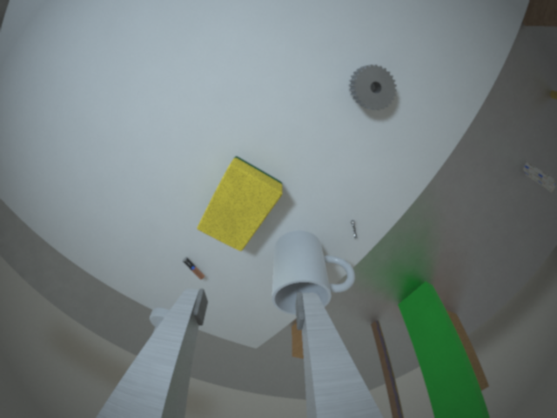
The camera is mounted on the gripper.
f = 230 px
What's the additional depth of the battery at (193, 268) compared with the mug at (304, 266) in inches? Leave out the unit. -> 3
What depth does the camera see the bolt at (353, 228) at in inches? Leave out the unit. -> 11
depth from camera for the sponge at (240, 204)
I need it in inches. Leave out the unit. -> 10
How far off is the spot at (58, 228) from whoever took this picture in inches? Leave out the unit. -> 12
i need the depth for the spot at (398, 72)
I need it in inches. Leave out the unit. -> 8
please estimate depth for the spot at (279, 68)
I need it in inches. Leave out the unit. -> 8
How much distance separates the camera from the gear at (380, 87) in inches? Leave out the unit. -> 7
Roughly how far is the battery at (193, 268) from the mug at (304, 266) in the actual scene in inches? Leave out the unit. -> 7
